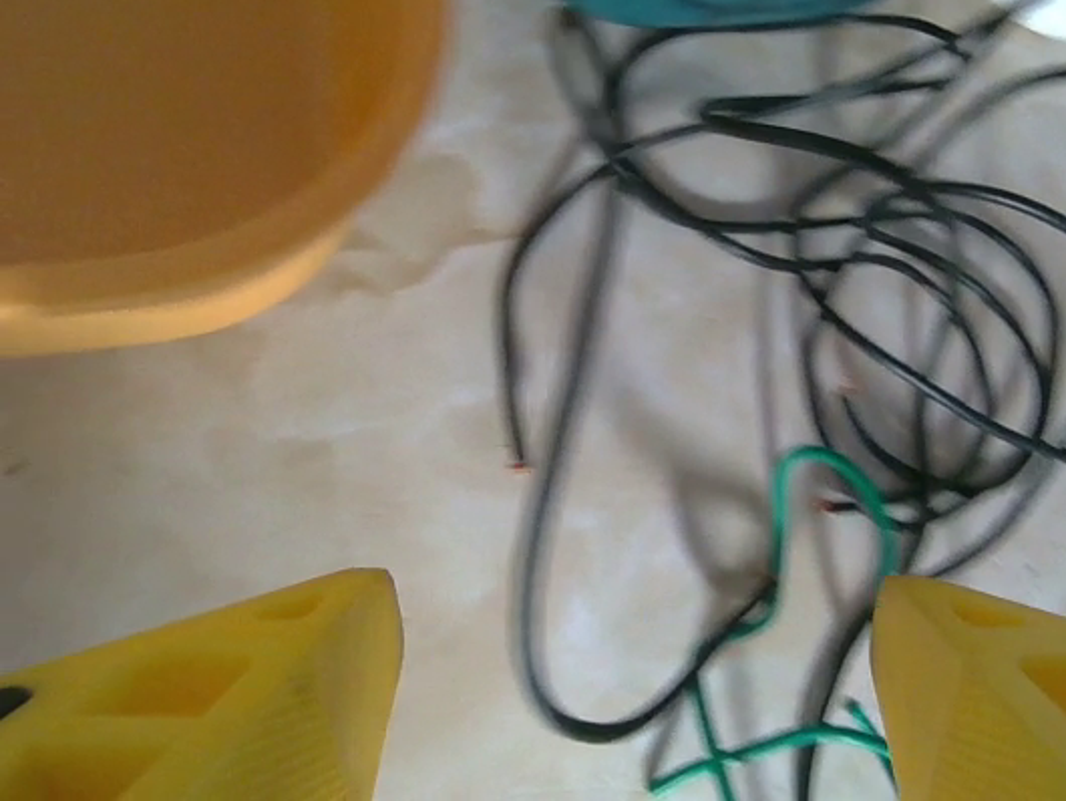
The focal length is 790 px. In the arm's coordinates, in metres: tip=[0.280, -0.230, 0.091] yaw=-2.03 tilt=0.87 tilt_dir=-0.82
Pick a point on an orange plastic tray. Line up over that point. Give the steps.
Orange plastic tray: at (222, 1)
Spot straight below the gripper: (489, 608)
Error right in the picture: about -0.070 m
Error up in the picture: about 0.123 m
Picture right, in the arm's axes = (cos(yaw), sin(yaw)) = (cos(-2.03), sin(-2.03)) = (-0.443, -0.896)
Picture up, in the arm's axes = (-sin(yaw), cos(yaw)) = (0.896, -0.443)
Move = error right * picture right + error up * picture up = -0.070 * (-0.443, -0.896) + 0.123 * (0.896, -0.443) = (0.141, 0.008) m
Target = tip + move = (0.280, -0.230) + (0.141, 0.008) = (0.421, -0.222) m
Length of the move = sqrt(0.141^2 + 0.008^2) = 0.141 m
Lined up before the move (within 0.02 m)? 0.141 >= 0.02, so no
